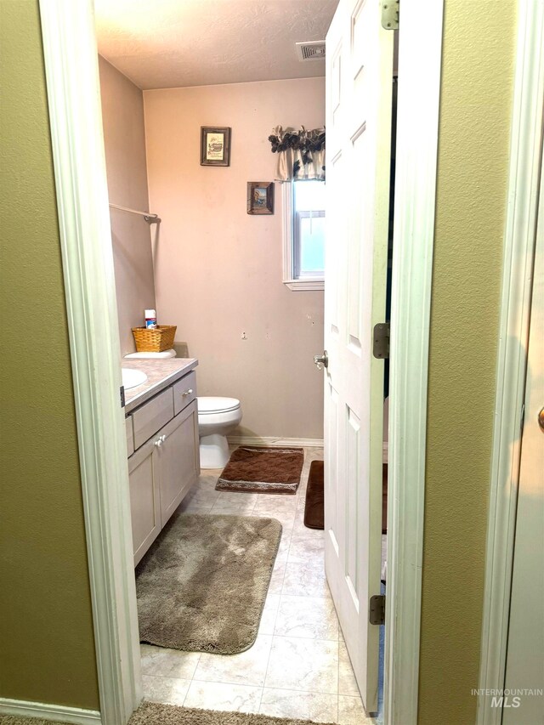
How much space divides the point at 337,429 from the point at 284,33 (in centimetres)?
214

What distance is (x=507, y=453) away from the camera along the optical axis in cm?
111

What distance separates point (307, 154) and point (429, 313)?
2.52m

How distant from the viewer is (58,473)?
52.2 inches

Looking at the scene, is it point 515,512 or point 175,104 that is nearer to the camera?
point 515,512

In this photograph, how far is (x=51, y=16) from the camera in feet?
3.61

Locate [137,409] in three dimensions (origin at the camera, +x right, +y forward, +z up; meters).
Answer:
(-0.54, 1.96, -0.19)

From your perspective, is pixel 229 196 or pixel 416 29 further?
pixel 229 196

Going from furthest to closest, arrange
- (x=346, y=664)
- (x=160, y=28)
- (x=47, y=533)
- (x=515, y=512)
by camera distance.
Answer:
(x=160, y=28), (x=346, y=664), (x=47, y=533), (x=515, y=512)

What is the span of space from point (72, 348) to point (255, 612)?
1.27 metres

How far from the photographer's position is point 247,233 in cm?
347

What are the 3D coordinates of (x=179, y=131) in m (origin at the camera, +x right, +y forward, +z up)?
(-0.64, 3.40, 1.60)

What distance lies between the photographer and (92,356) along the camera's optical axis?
124 centimetres

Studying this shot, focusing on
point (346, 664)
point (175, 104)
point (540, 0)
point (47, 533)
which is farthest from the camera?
point (175, 104)

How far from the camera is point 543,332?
1.03 metres

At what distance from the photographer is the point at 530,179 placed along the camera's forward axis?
100 centimetres

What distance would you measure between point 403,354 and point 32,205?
38.0 inches

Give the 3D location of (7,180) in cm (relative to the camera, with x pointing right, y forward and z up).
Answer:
(-65, 121, 45)

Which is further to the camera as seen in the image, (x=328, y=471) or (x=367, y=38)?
(x=328, y=471)

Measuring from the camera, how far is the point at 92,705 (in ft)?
4.69

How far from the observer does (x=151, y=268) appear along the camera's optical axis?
3.58 m

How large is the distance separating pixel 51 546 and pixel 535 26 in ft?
5.50

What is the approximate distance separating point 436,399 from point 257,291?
2517 mm
